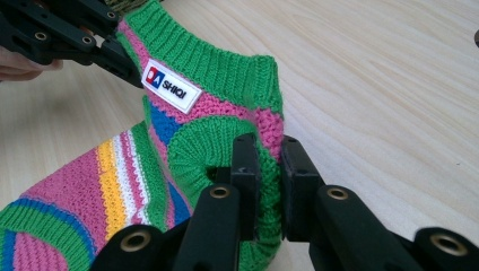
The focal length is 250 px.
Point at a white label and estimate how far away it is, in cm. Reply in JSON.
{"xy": [164, 81], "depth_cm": 14.8}
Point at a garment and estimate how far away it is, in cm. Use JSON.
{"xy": [133, 183], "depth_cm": 18.2}
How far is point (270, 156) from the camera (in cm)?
9.5
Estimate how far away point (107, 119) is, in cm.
23.1
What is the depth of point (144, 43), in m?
0.16
